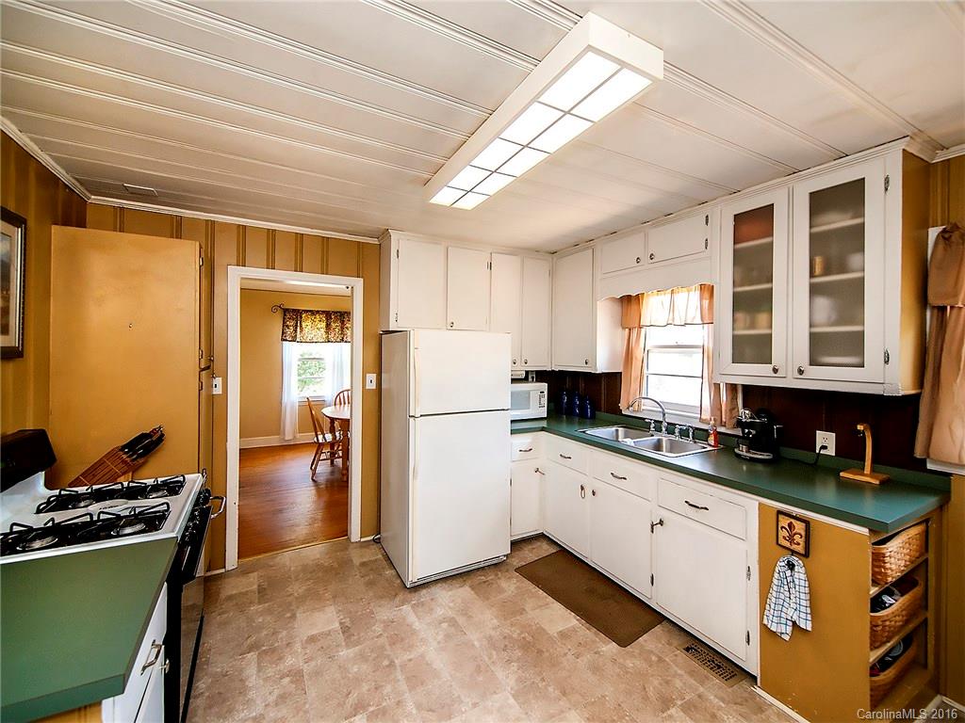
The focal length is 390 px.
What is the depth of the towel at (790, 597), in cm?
161.4
